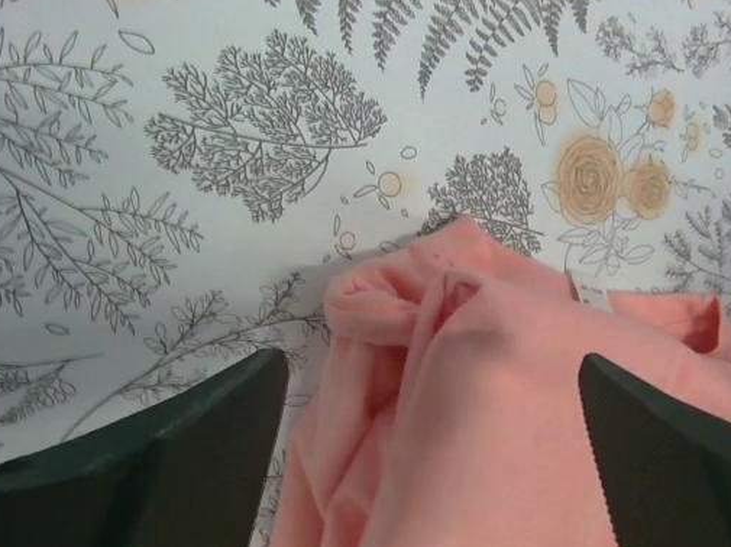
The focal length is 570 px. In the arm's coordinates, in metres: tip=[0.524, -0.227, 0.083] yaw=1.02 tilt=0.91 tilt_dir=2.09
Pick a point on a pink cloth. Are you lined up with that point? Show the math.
Pink cloth: at (474, 492)
Going straight down, the gripper lands at: (380, 345)
Offset right in the image ≈ 0.028 m
Offset up in the image ≈ -0.050 m
Image right, in the arm's axes = (cos(yaw), sin(yaw)) = (cos(1.02), sin(1.02)) = (0.523, 0.852)
Image up, in the arm's axes = (-sin(yaw), cos(yaw)) = (-0.852, 0.523)
Move = offset right × image right + offset up × image up = 0.028 × (0.523, 0.852) + (-0.050) × (-0.852, 0.523) = (0.057, -0.002) m
New position = tip + move = (0.524, -0.227) + (0.057, -0.002) = (0.581, -0.229) m
Distance to move = √(0.057² + (-0.002)²) = 0.057 m
Lined up (within 0.02 m)? 0.057 ≥ 0.02, so no
